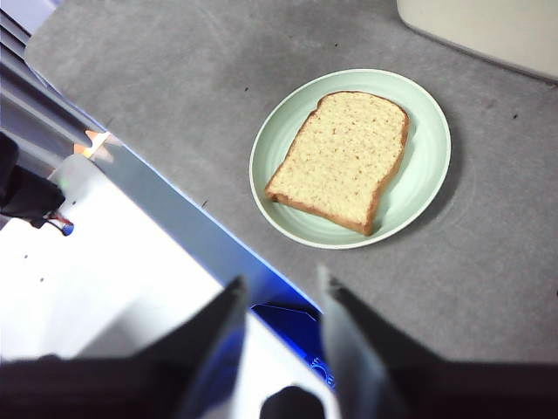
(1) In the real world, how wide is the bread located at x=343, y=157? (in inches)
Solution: about 4.3 in
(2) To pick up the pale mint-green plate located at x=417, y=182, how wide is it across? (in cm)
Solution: about 19.6 cm
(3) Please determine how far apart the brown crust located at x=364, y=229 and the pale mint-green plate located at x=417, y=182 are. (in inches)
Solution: about 2.8 in
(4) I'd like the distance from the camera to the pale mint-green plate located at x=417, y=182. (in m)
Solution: about 0.374 m
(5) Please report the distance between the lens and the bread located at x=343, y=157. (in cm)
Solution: about 38.5 cm
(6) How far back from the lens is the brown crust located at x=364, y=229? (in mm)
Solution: about 354 mm
